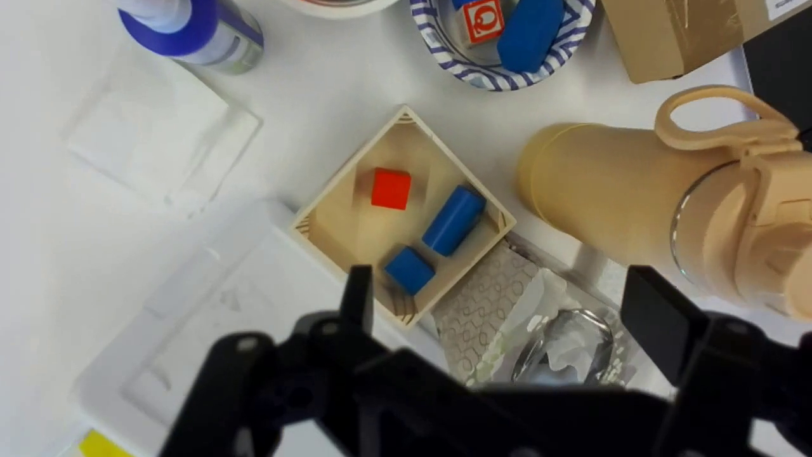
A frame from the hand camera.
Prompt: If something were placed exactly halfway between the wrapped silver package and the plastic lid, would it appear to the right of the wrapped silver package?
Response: No

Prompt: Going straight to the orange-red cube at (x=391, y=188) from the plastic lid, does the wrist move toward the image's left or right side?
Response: Right

